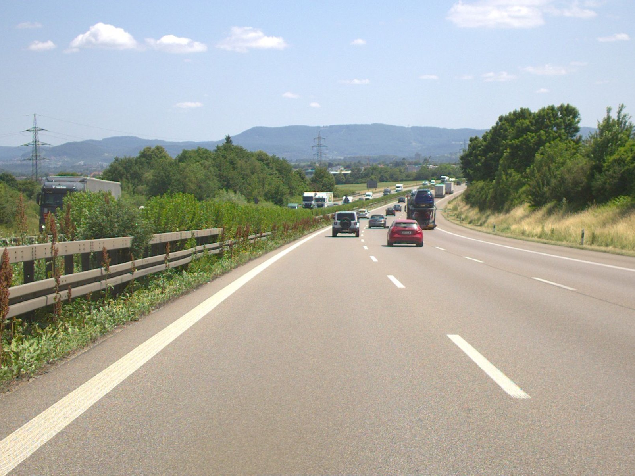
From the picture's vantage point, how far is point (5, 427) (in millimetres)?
9851

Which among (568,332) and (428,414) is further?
(568,332)

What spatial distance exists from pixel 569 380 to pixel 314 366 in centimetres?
270

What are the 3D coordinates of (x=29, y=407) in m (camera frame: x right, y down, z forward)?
(-2.28, 1.34, 10.79)

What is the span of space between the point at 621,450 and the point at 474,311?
519 inches

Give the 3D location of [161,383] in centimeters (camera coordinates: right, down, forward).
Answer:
(-142, 132, 1241)

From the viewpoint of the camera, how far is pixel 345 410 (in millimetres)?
10863

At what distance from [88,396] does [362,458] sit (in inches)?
141

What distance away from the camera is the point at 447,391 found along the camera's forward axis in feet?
39.5

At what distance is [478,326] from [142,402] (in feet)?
28.9

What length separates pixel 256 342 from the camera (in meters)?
16.5

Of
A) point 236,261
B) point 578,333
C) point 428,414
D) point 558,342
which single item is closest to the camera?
point 428,414

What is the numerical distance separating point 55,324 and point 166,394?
535cm

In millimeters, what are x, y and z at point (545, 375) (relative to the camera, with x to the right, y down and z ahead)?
(2262, 1349, 13450)

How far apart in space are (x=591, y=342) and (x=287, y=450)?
863cm

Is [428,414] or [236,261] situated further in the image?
[236,261]

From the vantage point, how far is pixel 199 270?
32.2 meters

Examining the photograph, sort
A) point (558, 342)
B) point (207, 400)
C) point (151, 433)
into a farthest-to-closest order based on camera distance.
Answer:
point (558, 342) > point (207, 400) > point (151, 433)

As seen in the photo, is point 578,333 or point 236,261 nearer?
point 578,333

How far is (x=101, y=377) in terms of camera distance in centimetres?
1287

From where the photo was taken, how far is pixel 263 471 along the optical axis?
8.28 m

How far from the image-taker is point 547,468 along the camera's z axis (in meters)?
8.40

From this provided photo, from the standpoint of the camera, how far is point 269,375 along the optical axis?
517 inches
